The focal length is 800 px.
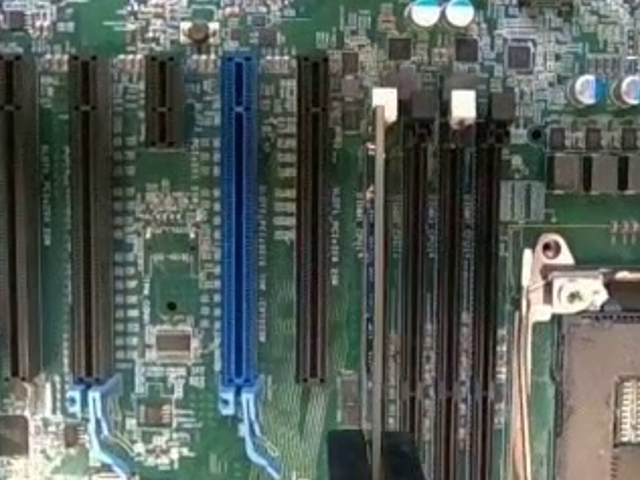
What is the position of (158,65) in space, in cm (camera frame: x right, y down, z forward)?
(-4.3, -4.6, 20.9)

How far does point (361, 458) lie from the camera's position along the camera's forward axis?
0.446 feet

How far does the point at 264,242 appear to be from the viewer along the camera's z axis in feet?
0.741

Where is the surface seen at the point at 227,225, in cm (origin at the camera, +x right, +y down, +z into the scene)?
(-2.5, -0.4, 21.6)

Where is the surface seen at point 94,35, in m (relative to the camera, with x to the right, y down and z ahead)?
(-0.063, -0.057, 0.218)

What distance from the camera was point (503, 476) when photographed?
231 millimetres

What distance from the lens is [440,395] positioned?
228 millimetres

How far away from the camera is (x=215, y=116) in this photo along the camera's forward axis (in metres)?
0.221

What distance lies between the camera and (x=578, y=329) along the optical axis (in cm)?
22.8

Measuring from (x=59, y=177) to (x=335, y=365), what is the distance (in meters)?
0.094

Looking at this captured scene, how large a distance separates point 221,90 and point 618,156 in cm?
11.0

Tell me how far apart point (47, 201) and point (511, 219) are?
13.0 cm

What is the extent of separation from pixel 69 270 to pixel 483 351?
11.8 centimetres

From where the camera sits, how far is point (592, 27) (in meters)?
0.222

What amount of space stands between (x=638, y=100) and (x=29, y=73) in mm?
165

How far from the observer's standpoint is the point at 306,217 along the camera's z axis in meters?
0.218

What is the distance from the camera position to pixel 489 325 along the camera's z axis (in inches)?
8.85

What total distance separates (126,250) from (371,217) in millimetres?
70
